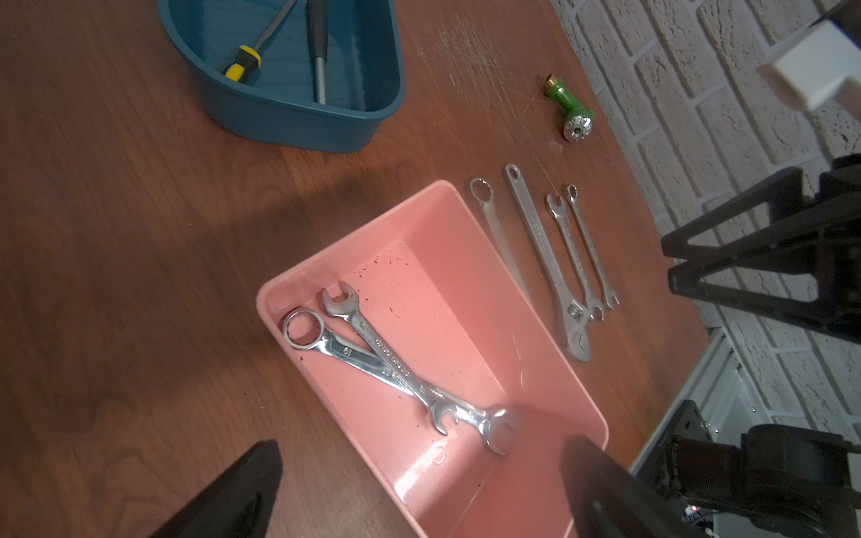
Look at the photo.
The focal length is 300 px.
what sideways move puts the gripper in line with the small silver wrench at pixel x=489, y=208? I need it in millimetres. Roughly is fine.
Taken left-right from the claw, the small silver wrench at pixel x=489, y=208 is located 74 millimetres to the right.

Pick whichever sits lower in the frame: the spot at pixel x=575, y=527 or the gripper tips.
The spot at pixel x=575, y=527 is lower in the frame.

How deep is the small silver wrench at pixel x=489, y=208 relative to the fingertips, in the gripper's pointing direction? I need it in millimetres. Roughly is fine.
The approach depth from the fingertips to the small silver wrench at pixel x=489, y=208 is about 285 millimetres.

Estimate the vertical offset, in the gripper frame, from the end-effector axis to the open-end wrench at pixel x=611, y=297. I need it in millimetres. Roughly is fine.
The up/down move of the end effector in its own frame that lines it up with the open-end wrench at pixel x=611, y=297 is 134 millimetres down.

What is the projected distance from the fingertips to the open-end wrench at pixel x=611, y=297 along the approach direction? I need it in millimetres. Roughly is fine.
Ignoring sideways offset, the open-end wrench at pixel x=611, y=297 is ahead of the fingertips along the tool axis by 299 millimetres.

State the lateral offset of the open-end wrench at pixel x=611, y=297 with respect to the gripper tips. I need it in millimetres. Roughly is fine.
Centering the tool tip on the open-end wrench at pixel x=611, y=297 calls for a sideways translation of 261 millimetres to the right.

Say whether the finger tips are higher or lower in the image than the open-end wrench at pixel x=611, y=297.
The finger tips are lower in the image.

